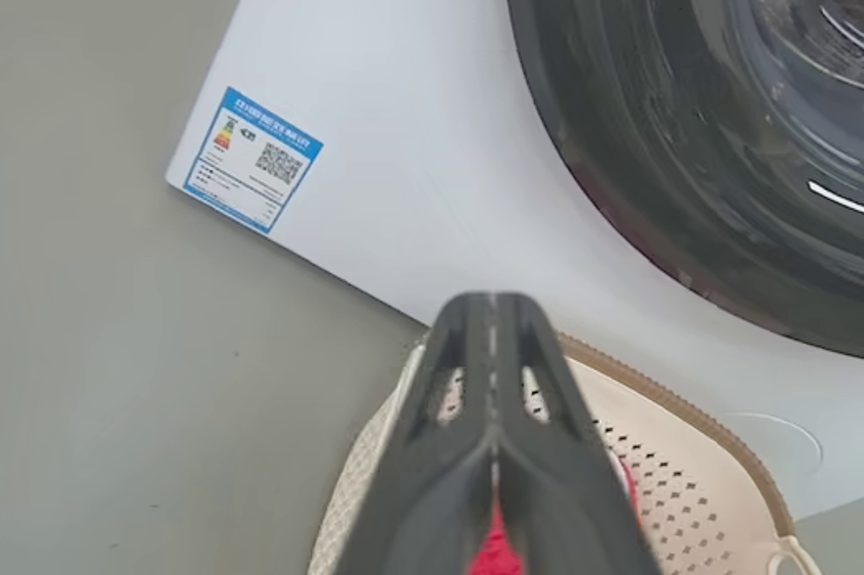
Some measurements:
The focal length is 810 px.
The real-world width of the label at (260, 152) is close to 0.072 m.
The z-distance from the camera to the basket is 0.590 m.
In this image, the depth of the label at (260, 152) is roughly 0.563 m.
